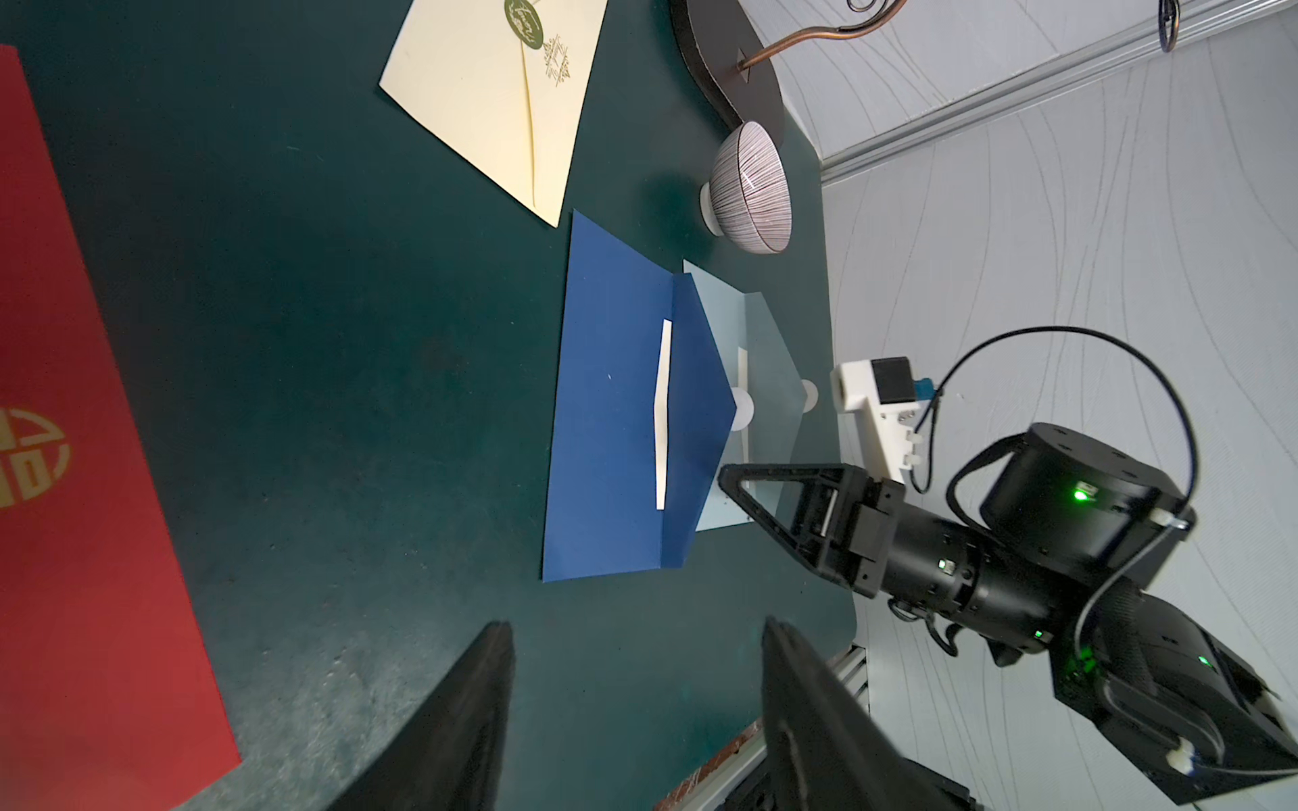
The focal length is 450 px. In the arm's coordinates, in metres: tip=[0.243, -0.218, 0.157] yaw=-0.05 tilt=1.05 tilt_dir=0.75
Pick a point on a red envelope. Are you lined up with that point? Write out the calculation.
Red envelope: pixel (115, 728)
Spot straight below the gripper: (365, 571)
Gap right in the picture ≈ -0.064 m
Gap up in the picture ≈ -0.034 m
Picture right, in the arm's axes = (cos(yaw), sin(yaw)) = (cos(-0.05), sin(-0.05)) = (0.999, -0.050)
Picture up, in the arm's axes = (-sin(yaw), cos(yaw)) = (0.050, 0.999)
Move = gap right × picture right + gap up × picture up = -0.064 × (0.999, -0.050) + (-0.034) × (0.050, 0.999) = (-0.066, -0.031) m
Goal = tip + move = (0.243, -0.218) + (-0.066, -0.031) = (0.177, -0.249) m
Distance to move = √((-0.066)² + (-0.031)²) = 0.073 m
Lined up (within 0.02 m)? 0.073 ≥ 0.02, so no
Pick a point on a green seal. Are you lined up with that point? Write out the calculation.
Green seal: pixel (529, 38)
Spot straight below the gripper: (365, 571)
Gap right in the picture ≈ 0.060 m
Gap up in the picture ≈ 0.297 m
Picture right, in the arm's axes = (cos(yaw), sin(yaw)) = (cos(-0.05), sin(-0.05)) = (0.999, -0.050)
Picture up, in the arm's axes = (-sin(yaw), cos(yaw)) = (0.050, 0.999)
Move = gap right × picture right + gap up × picture up = 0.060 × (0.999, -0.050) + 0.297 × (0.050, 0.999) = (0.075, 0.294) m
Goal = tip + move = (0.243, -0.218) + (0.075, 0.294) = (0.318, 0.076) m
Distance to move = √(0.075² + 0.294²) = 0.303 m
Lined up (within 0.02 m)? 0.303 ≥ 0.02, so no
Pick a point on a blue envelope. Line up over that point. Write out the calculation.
Blue envelope: pixel (610, 530)
Spot straight below the gripper: (365, 571)
Gap right in the picture ≈ 0.144 m
Gap up in the picture ≈ 0.007 m
Picture right, in the arm's axes = (cos(yaw), sin(yaw)) = (cos(-0.05), sin(-0.05)) = (0.999, -0.050)
Picture up, in the arm's axes = (-sin(yaw), cos(yaw)) = (0.050, 0.999)
Move = gap right × picture right + gap up × picture up = 0.144 × (0.999, -0.050) + 0.007 × (0.050, 0.999) = (0.144, 0.000) m
Goal = tip + move = (0.243, -0.218) + (0.144, 0.000) = (0.387, -0.218) m
Distance to move = √(0.144² + 0.000²) = 0.144 m
Lined up before moving (within 0.02 m)? 0.144 ≥ 0.02, so no
